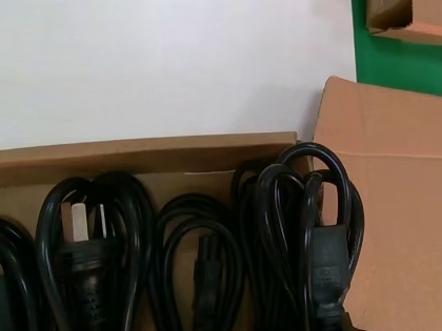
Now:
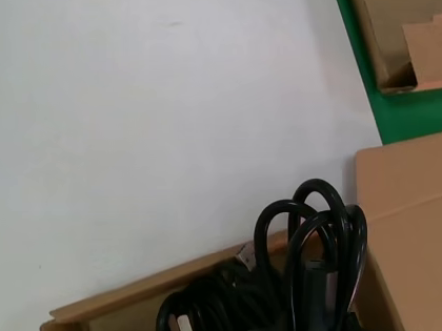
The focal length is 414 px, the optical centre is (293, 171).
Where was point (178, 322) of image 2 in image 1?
[72, 210]
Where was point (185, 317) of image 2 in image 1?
[82, 207]
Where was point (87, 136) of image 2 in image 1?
out of view
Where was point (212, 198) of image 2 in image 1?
[151, 91]
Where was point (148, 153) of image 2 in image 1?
[87, 21]
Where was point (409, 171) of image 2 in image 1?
[379, 116]
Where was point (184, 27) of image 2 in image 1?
out of view
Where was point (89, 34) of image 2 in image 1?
out of view
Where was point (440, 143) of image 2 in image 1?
[417, 99]
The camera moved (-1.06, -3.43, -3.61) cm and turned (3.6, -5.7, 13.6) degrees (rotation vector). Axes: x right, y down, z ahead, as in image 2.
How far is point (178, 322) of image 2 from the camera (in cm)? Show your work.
Same point in image 1: (72, 210)
Lens distortion: small
Without the rotation = (72, 210) rotated by (-3.6, 5.7, -13.6) degrees = (137, 278)
Shift in y = 278 - 322 = -44 px
Pixels from centre = 278 - 171 = 107 px
Depth = (focal length · move down - pixels from centre · move ahead) / shift = (414 · (-3.43) - 107 · (-3.61)) / (-44) = (-1420.02 - (-386.27)) / (-44) = -1033.75 / (-44) = 23.5 cm
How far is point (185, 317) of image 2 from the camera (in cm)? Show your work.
Same point in image 1: (82, 207)
Lens distortion: small
Without the rotation = (82, 207) rotated by (-3.6, 5.7, -13.6) degrees = (146, 274)
Shift in y = 274 - 317 = -43 px
Pixels from centre = 274 - 171 = 103 px
Depth = (focal length · move down - pixels from centre · move ahead) / shift = (414 · (-3.43) - 103 · (-3.61)) / (-43) = (-1420.02 - (-371.83)) / (-43) = -1048.19 / (-43) = 24.4 cm
